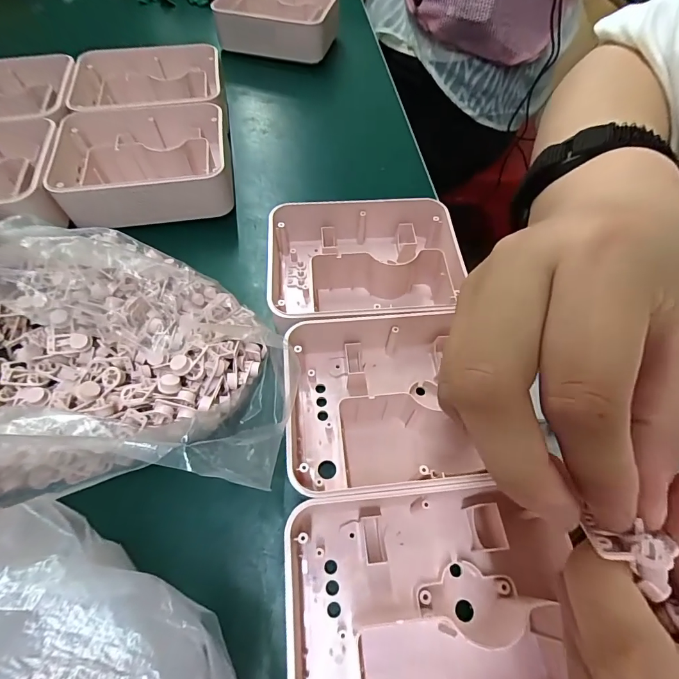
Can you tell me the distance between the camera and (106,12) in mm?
508

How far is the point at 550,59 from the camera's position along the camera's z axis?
0.630 metres

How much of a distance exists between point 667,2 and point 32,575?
1.209 feet

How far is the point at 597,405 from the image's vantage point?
0.084 meters

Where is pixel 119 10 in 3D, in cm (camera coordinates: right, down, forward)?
(-28.8, -43.0, 50.4)

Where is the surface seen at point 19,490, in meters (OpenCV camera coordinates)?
(-0.169, 0.080, 0.204)

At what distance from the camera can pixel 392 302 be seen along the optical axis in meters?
0.281

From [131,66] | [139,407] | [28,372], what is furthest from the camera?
[131,66]

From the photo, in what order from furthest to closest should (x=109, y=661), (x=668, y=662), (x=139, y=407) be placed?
(x=139, y=407), (x=109, y=661), (x=668, y=662)

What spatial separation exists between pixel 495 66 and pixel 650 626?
0.733m

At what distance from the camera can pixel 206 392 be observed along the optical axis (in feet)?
0.730

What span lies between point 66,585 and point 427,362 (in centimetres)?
20.9

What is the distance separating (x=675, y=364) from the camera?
10.2 centimetres

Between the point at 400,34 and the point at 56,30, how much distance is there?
500 mm

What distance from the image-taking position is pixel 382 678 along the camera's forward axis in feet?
0.580

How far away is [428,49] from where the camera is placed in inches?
23.63

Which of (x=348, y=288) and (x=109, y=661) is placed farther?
(x=348, y=288)

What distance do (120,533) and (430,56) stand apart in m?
0.728

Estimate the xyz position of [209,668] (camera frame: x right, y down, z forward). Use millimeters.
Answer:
(-42, 105, 123)

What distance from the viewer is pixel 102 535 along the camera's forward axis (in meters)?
0.203

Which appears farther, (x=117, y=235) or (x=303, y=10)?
(x=303, y=10)

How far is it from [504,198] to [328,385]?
75.3cm

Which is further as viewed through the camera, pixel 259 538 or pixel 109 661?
pixel 259 538
